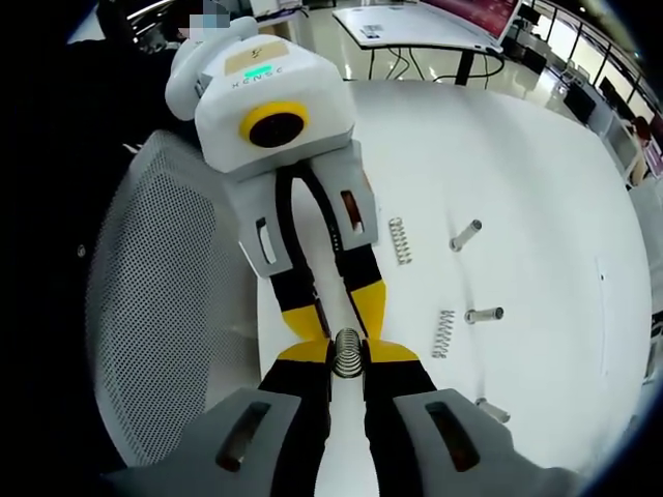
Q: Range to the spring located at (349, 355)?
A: Roughly 10.7 cm.
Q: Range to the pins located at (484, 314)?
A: Roughly 16.9 cm.
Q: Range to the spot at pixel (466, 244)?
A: Roughly 23.2 cm.
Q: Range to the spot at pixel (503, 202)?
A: Roughly 24.7 cm.
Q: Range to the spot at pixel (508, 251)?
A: Roughly 22.3 cm.
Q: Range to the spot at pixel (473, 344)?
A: Roughly 19.1 cm.
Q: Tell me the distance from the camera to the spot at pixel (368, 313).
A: Roughly 12.5 cm.
